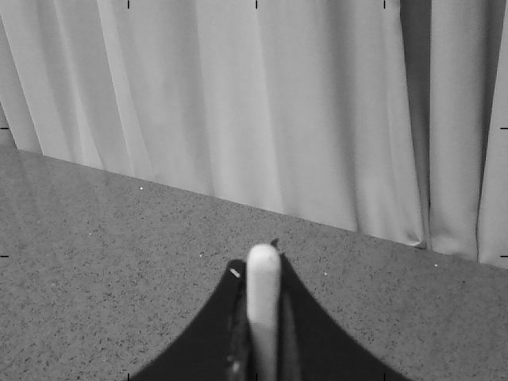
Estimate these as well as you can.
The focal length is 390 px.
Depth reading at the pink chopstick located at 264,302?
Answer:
0.088 m
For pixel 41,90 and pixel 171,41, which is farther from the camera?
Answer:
pixel 41,90
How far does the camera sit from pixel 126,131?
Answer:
0.706 m
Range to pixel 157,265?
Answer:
0.514 m
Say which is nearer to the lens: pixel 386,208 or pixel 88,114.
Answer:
pixel 386,208
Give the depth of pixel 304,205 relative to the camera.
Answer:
0.583 m
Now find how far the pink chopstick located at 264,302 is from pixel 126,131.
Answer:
0.669 m
